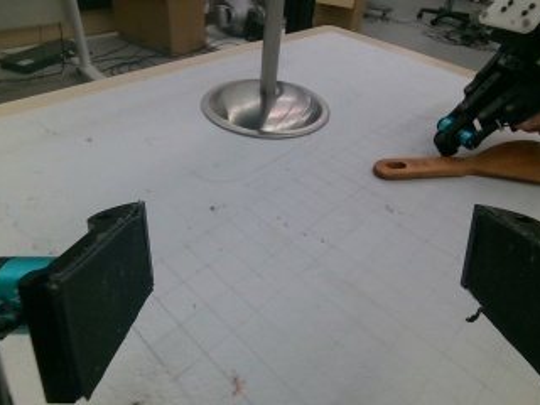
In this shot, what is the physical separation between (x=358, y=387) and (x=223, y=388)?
0.236 feet

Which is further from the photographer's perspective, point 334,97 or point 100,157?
point 334,97

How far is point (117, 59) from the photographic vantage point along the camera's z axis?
6.794 ft

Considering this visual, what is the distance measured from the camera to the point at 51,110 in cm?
38.9

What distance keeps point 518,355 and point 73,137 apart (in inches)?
15.59

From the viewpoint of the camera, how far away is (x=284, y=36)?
64.9 centimetres

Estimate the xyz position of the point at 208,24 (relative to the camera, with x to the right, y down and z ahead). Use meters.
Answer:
(-0.418, -1.209, 2.475)

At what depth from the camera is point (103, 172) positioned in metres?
0.316

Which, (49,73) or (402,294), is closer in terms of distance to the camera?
(402,294)

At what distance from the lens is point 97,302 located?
7.0 cm

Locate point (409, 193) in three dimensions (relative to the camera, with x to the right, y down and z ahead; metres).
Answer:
(0.125, -0.008, 0.329)

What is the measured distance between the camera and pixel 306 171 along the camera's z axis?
1.121ft

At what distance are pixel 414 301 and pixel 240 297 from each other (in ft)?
0.374

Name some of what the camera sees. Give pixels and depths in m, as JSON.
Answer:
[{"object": "spoon", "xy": [493, 164], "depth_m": 0.363}]

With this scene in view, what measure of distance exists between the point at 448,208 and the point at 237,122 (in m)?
0.224

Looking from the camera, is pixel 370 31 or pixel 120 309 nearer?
pixel 120 309

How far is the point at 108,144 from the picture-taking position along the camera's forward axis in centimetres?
34.9

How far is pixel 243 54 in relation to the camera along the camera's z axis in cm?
56.3
